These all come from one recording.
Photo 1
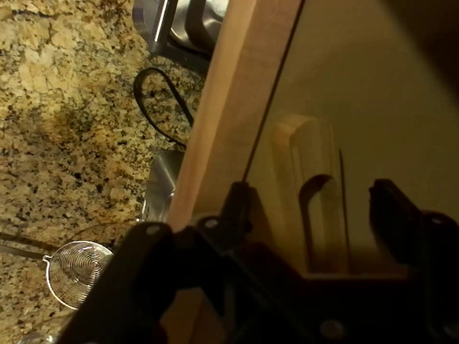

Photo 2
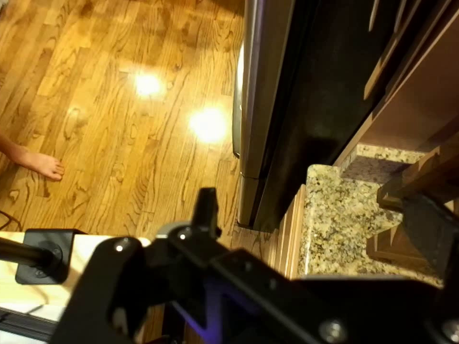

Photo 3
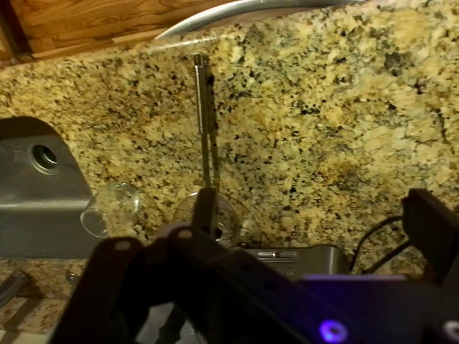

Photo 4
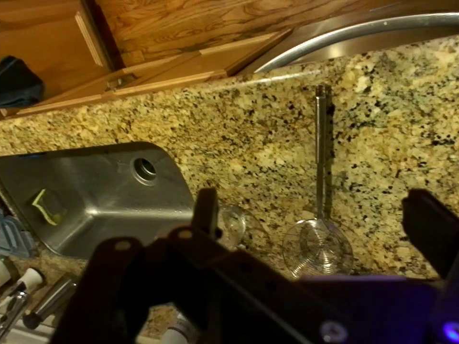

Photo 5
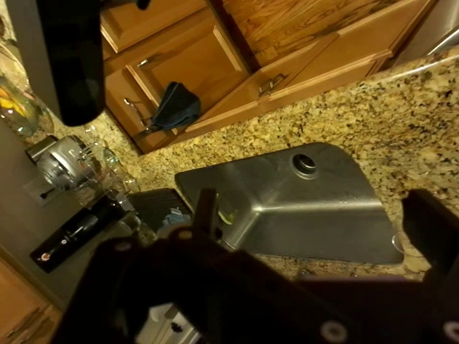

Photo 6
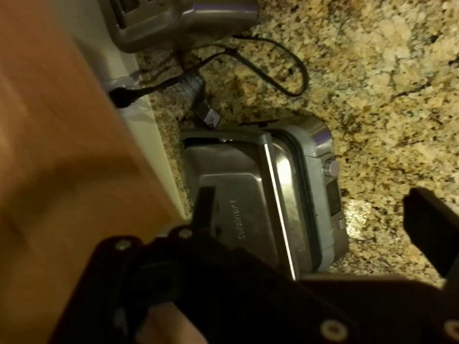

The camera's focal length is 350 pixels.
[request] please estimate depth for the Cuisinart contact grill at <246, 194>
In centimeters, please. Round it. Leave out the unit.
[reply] 60
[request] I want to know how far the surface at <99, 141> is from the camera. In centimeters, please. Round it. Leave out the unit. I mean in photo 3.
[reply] 71
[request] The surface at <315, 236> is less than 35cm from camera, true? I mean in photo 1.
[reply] yes
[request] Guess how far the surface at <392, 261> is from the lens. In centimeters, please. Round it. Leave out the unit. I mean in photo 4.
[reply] 65
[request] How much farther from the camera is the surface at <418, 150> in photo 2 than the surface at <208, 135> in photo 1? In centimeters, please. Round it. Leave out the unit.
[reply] 35
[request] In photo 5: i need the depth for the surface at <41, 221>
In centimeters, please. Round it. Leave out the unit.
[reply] 164
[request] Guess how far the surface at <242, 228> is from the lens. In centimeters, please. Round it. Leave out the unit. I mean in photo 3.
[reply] 72
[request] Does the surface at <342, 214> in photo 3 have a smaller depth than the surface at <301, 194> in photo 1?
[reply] no
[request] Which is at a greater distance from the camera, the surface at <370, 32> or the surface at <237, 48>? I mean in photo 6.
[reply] surface at <237, 48>
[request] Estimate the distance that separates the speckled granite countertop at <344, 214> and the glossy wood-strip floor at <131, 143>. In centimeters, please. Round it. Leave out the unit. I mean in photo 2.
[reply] 132
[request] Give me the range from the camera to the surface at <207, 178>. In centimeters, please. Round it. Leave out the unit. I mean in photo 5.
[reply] 134
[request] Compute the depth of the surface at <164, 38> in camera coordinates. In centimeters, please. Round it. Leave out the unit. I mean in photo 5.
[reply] 154
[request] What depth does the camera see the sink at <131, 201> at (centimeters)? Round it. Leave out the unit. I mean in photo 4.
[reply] 129
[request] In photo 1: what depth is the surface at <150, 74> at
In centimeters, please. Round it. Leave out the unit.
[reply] 62
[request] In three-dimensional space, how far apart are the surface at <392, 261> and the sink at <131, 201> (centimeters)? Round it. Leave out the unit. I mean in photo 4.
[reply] 93
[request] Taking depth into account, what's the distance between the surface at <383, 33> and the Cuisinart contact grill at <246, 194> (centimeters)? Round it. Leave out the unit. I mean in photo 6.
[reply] 33
